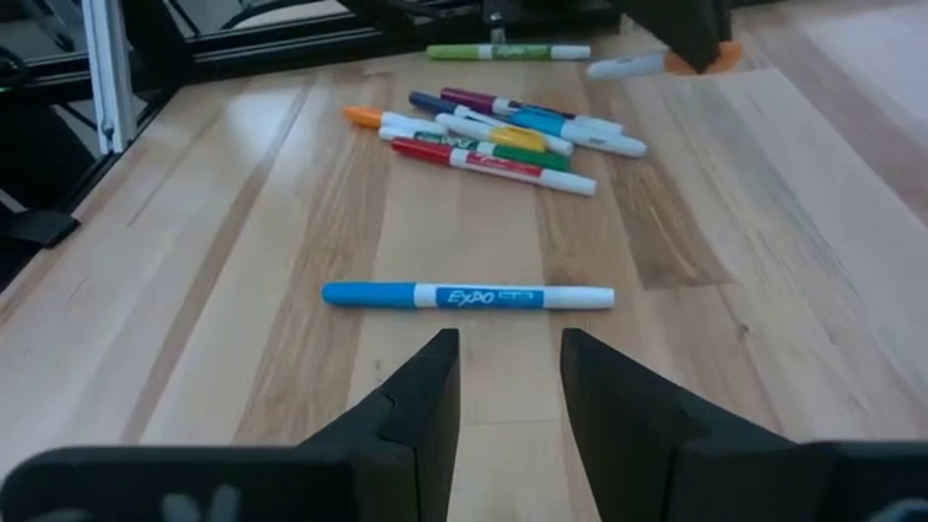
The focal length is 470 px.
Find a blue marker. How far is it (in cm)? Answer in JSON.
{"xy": [342, 295], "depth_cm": 22.5}
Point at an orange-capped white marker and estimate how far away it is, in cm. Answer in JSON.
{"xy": [659, 63], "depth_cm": 25.6}
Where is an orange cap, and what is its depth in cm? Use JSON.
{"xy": [363, 115], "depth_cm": 33.9}
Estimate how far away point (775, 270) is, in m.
0.210
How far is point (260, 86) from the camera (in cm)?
42.2
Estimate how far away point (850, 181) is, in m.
0.238
